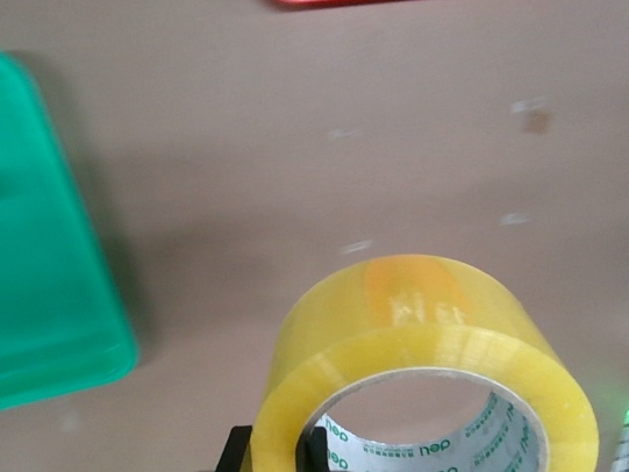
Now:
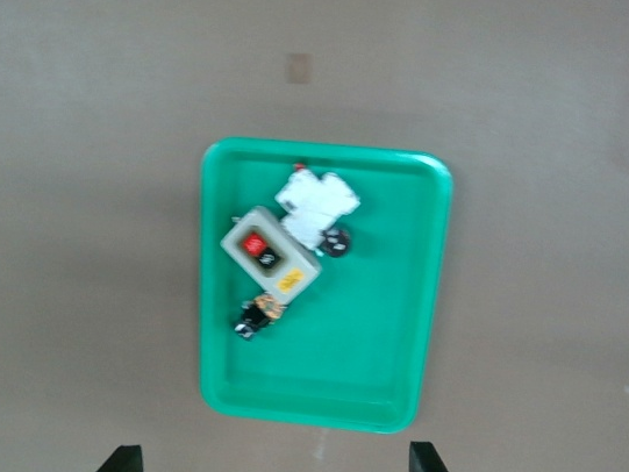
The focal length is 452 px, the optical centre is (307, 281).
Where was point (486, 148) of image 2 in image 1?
[66, 22]
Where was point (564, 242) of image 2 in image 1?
[211, 114]
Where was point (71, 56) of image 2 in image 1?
out of view
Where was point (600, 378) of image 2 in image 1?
[314, 248]
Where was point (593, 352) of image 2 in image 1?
[296, 224]
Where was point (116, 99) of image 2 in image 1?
out of view
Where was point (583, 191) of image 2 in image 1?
[204, 48]
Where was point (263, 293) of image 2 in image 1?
out of view
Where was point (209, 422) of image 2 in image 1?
out of view
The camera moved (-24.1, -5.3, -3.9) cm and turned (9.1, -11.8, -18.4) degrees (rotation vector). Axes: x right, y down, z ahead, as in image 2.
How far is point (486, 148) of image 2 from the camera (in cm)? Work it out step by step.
In image 1: (66, 22)
Lens distortion: small
With the camera's turn undone = (66, 22) rotated by (-9.1, 11.8, 18.4) degrees = (255, 83)
Parallax in x = 255 - 486 = -231 px
Pixels from centre = 255 - 307 = -52 px
Depth = (focal length * move right - pixels from centre * move ahead) / parallax = (452 * (-24.1) - (-52) * (-3.9)) / (-231) = (-10893.2 - 202.8) / (-231) = -11096 / (-231) = 48.0 cm
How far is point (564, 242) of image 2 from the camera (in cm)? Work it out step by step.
In image 1: (211, 114)
Lens distortion: small
With the camera's turn undone = (211, 114) rotated by (-9.1, 11.8, 18.4) degrees = (349, 186)
Parallax in x = 349 - 564 = -215 px
Pixels from centre = 349 - 307 = 42 px
Depth = (focal length * move right - pixels from centre * move ahead) / parallax = (452 * (-24.1) - 42 * (-3.9)) / (-215) = (-10893.2 - (-163.8)) / (-215) = -10729.4 / (-215) = 49.9 cm
